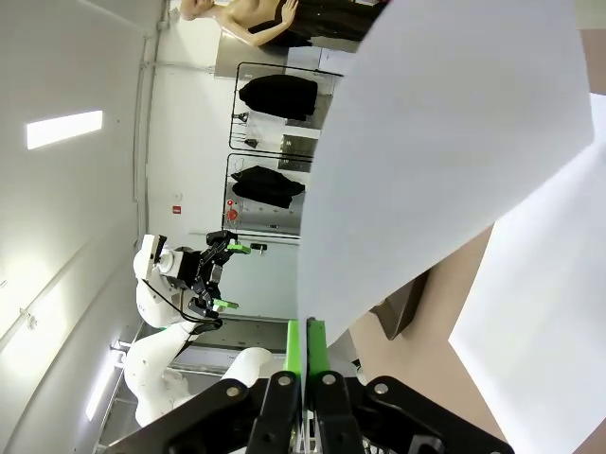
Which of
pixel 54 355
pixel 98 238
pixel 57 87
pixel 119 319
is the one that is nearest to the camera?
pixel 57 87

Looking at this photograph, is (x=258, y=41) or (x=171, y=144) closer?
(x=258, y=41)

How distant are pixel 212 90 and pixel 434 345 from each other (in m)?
3.86

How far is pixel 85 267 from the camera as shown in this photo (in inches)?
110.34

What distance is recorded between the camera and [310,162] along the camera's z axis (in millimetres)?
4010

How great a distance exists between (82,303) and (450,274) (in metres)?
3.36

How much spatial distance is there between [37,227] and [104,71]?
162.0 centimetres

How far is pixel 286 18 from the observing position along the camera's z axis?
147.4 cm

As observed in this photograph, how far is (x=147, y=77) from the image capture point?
337.0 cm

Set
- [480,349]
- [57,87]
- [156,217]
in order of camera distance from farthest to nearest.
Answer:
[156,217], [57,87], [480,349]

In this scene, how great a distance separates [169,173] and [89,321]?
2.01 m

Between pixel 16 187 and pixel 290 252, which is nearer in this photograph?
pixel 16 187

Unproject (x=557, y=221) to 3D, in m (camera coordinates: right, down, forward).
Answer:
(0.207, -0.012, 0.227)

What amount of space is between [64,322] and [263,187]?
8.592ft

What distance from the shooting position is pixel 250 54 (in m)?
3.35

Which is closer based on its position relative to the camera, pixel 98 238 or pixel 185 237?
pixel 98 238

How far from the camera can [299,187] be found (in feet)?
13.19

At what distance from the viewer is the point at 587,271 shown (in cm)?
19.0

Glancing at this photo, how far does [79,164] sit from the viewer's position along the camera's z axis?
8.275 feet

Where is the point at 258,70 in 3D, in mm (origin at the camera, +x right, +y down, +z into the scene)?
(-508, -1822, 3432)

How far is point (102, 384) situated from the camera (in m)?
3.05

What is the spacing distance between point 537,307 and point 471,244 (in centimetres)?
12.4

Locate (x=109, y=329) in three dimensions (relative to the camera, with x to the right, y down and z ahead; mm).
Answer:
(-2238, 1067, 3364)
